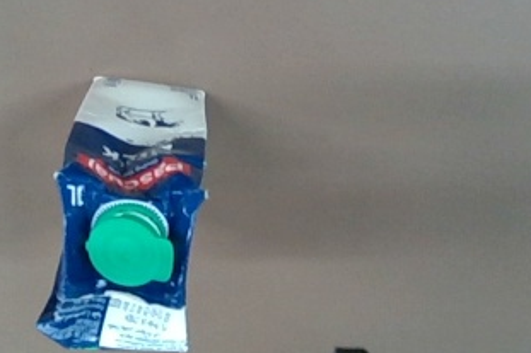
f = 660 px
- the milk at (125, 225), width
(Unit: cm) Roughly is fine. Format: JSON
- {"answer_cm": 5}
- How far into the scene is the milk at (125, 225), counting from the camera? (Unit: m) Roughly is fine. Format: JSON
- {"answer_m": 0.26}
